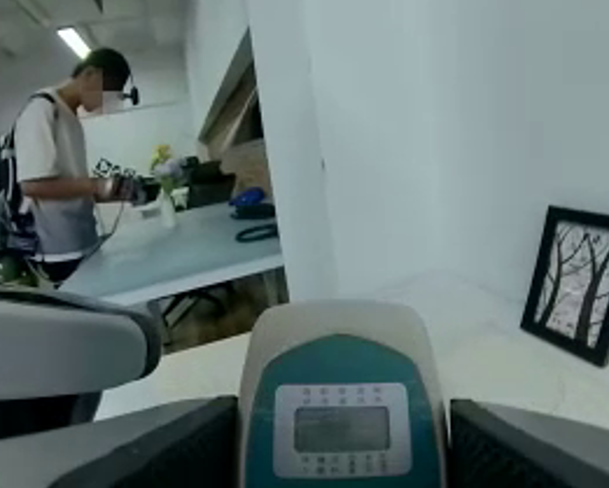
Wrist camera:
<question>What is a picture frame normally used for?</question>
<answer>It is used to display and protect a picture or photo.</answer>
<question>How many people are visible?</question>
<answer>One person</answer>
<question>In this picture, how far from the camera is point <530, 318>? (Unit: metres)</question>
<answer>Approx. 0.362 meters.</answer>
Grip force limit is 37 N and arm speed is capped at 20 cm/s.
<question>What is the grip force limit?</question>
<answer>The grip force limit is 37 N.</answer>
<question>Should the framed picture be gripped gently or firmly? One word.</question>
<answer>Gently</answer>
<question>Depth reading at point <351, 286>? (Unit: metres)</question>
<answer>Approx. 0.545 meters.</answer>
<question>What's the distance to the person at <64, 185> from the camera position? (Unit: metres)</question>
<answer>Approx. 1.120 meters.</answer>
